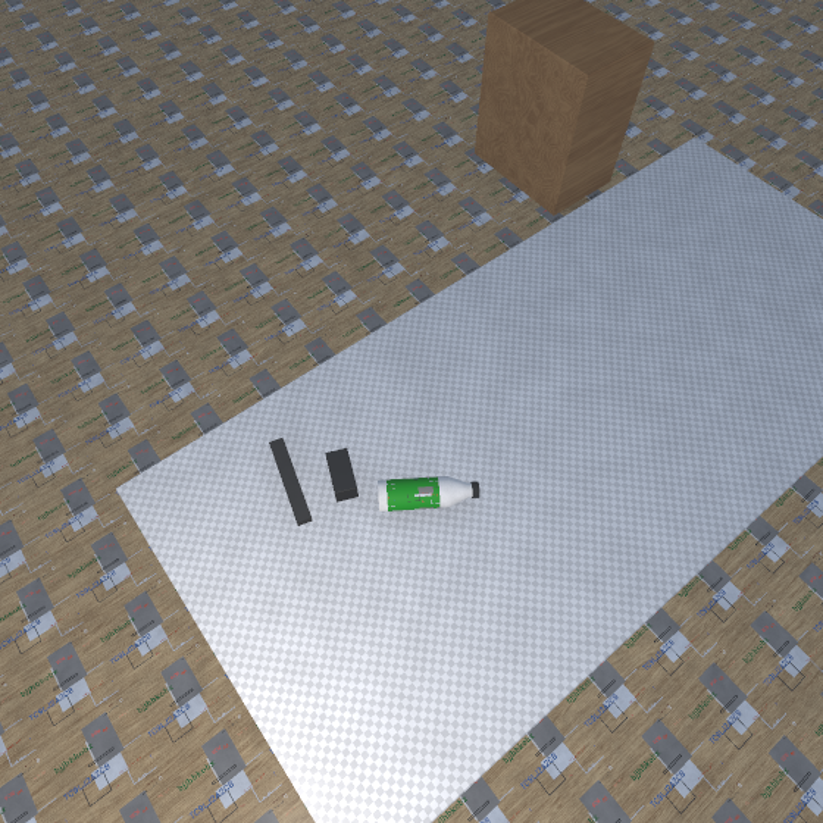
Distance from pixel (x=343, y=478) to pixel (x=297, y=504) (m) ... 0.09
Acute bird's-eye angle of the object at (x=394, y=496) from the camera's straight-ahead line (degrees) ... 86
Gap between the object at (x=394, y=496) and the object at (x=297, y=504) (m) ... 0.12
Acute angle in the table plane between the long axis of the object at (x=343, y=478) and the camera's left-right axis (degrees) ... 75
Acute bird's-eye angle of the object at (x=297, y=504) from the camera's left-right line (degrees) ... 67
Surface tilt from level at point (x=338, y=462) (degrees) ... 0
